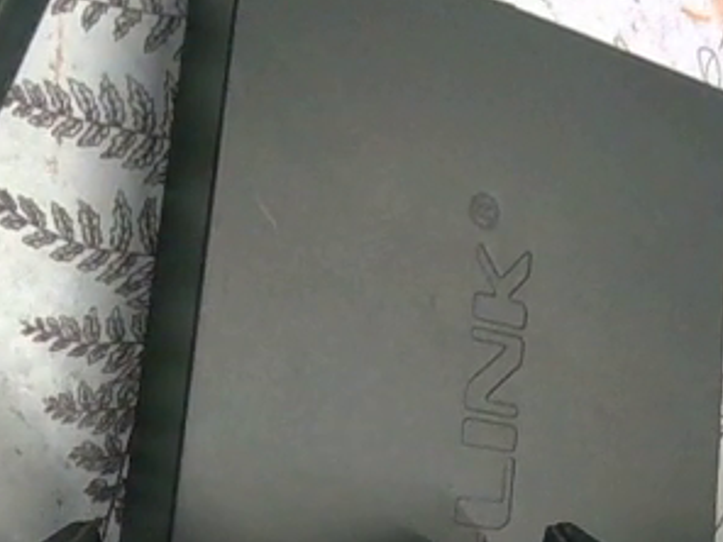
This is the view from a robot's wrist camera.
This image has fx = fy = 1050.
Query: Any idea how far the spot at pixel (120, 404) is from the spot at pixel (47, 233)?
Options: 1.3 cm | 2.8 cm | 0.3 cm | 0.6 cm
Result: 2.8 cm
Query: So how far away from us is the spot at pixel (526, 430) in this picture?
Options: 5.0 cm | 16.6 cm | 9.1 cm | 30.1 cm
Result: 16.6 cm
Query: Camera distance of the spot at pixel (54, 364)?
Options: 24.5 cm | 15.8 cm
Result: 15.8 cm
